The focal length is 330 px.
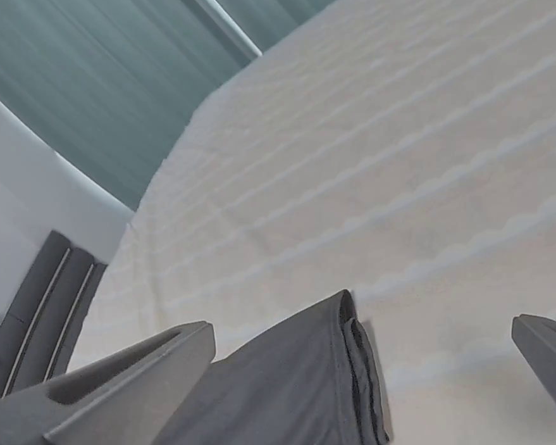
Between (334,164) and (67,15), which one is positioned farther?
(67,15)

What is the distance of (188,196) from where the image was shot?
29.20 inches

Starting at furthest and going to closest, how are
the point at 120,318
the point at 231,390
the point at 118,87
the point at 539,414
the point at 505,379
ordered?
the point at 118,87
the point at 120,318
the point at 231,390
the point at 505,379
the point at 539,414

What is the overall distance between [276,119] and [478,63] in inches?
16.11

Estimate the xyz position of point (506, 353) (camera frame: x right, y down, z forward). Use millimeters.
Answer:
(134, 87, 167)

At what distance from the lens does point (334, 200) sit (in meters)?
0.366

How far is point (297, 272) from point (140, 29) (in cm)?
169.8

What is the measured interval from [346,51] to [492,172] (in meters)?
0.494

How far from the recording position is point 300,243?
0.369m

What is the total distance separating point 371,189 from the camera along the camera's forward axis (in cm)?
33.3

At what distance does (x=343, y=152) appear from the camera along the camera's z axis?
40.6 cm

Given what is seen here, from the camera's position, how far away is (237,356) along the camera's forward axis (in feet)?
1.014

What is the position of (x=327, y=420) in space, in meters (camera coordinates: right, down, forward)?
(0.028, 0.135, 0.209)

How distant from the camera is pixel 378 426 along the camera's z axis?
0.197 metres

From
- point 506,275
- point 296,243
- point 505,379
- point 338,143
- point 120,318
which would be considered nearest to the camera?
point 505,379

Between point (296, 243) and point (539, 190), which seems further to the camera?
point (296, 243)

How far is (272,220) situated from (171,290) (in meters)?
0.218

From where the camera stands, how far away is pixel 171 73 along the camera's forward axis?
1667 mm

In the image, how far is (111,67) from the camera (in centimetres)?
166.3

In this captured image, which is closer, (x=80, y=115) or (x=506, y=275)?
(x=506, y=275)

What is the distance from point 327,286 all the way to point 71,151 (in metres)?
2.387

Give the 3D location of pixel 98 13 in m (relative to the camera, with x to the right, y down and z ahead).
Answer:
(-0.985, -1.009, 1.428)

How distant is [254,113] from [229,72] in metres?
1.013
